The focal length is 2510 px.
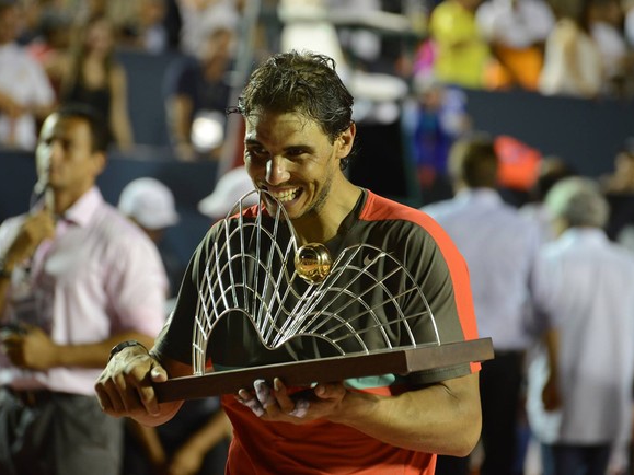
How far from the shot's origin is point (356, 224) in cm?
417

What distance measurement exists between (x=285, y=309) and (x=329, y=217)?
0.63 feet

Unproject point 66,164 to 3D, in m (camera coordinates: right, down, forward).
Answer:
(-0.77, -0.22, 7.71)

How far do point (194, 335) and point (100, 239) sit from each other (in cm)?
323

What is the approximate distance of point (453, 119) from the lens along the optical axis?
17.5 meters

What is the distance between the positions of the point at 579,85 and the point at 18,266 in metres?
12.9

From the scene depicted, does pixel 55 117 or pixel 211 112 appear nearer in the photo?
pixel 55 117

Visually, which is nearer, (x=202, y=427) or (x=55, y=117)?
(x=55, y=117)

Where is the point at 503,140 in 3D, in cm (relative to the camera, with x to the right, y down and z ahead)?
(133, -69, 1796)

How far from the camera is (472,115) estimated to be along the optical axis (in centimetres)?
1840

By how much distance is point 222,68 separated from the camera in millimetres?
17575

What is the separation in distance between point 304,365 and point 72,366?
389 cm

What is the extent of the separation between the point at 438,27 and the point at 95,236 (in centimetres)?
1234

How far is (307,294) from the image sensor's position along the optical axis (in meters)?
4.07

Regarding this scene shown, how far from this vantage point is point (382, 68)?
1877 cm

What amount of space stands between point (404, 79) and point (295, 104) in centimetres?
1154

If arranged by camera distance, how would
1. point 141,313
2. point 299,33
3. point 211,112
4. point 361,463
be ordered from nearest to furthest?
1. point 361,463
2. point 141,313
3. point 299,33
4. point 211,112

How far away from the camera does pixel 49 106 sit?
15960 millimetres

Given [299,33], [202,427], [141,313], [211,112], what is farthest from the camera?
[211,112]

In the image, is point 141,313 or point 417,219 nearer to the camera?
point 417,219

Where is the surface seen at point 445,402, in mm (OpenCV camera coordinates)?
(192, 247, 3774)

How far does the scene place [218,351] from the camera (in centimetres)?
426

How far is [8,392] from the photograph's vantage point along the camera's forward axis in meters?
7.38
